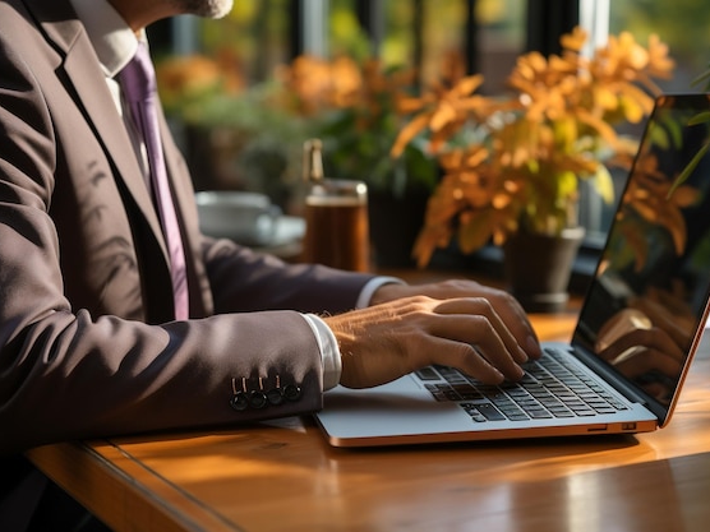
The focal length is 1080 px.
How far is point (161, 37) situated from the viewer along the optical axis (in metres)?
4.84

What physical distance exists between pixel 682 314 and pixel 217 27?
364cm

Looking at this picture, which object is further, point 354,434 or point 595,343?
point 595,343

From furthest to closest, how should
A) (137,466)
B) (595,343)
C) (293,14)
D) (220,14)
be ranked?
1. (293,14)
2. (220,14)
3. (595,343)
4. (137,466)

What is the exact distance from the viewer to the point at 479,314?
1.17 meters

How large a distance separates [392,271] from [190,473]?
1292 mm

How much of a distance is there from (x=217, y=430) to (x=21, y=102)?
409mm

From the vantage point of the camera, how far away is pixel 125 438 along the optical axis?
102 centimetres

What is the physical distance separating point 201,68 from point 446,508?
3.32 metres

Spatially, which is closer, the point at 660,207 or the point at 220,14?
the point at 660,207

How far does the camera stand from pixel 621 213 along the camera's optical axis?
1398 millimetres

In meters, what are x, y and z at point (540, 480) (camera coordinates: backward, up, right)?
(-0.90, -0.18, 0.16)

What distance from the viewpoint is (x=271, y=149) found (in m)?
2.63

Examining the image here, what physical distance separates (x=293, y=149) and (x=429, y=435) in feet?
5.53

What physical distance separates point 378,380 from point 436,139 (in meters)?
0.76

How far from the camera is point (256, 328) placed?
108 centimetres

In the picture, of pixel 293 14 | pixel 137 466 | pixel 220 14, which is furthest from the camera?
pixel 293 14

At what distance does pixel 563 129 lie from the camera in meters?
1.74

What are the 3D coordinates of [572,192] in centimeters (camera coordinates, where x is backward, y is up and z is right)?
(-175, 12, 35)

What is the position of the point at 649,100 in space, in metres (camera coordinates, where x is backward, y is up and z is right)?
(-1.73, 0.27, 0.47)

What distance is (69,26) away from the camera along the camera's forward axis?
1.29 m

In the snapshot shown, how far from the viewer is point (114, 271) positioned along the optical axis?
130 centimetres

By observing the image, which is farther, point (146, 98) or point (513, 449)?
point (146, 98)
